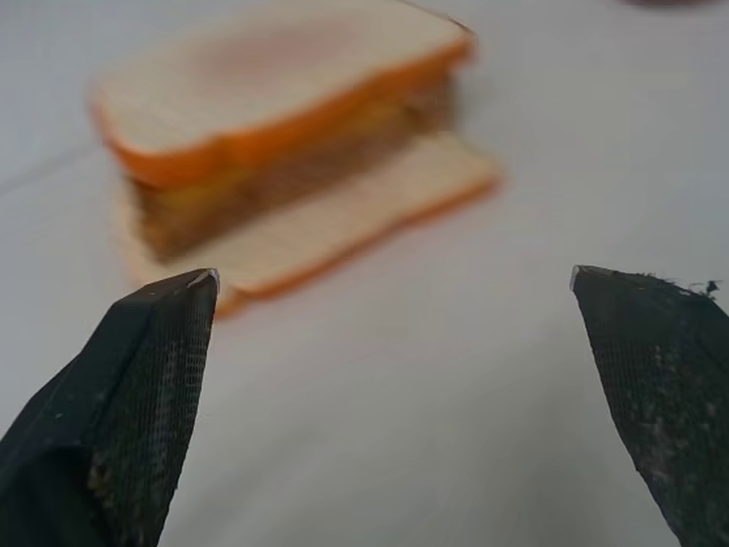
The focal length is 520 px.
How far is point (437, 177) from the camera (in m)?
0.18
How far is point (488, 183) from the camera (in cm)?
19.2
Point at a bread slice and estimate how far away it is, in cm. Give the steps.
Pixel: (244, 90)
Endpoints: (110, 147), (434, 13)
Apparent size = √((434 − 110)² + (147 − 13)²) = 351 px
Physical size ≈ 13.4 cm
Depth = focal length × physical size / apparent size = 520 × 13.4 / 351 = 19.9 cm
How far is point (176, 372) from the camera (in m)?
0.08
